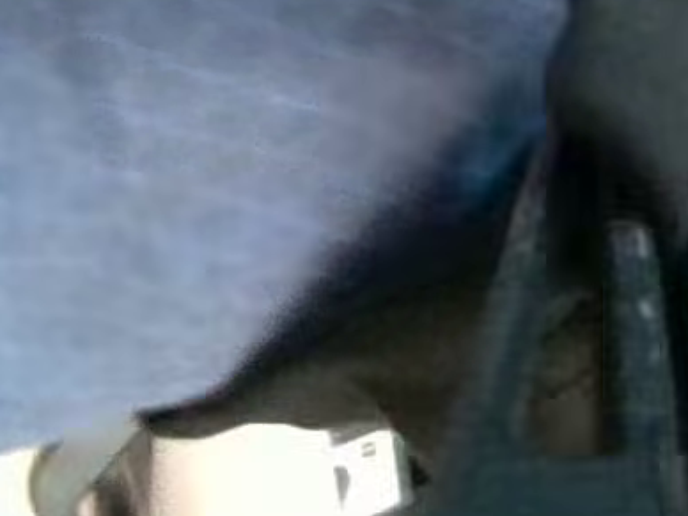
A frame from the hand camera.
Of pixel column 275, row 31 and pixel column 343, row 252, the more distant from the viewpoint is pixel column 343, row 252.
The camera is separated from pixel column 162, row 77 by 0.116 metres.
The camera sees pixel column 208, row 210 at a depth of 0.129 metres.
